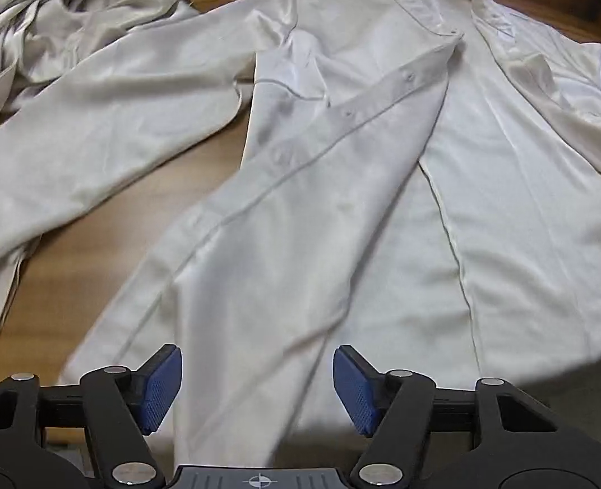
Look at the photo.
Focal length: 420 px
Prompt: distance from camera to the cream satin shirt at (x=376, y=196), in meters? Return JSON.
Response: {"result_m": 0.296}

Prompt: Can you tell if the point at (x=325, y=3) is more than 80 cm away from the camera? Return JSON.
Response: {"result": false}

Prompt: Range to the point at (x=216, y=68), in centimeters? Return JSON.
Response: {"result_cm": 33.7}

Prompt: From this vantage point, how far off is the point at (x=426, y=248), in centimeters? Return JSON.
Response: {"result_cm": 28.4}

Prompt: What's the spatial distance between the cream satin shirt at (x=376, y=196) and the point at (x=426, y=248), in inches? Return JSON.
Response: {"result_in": 2.1}

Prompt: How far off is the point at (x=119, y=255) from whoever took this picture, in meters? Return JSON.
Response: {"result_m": 0.261}

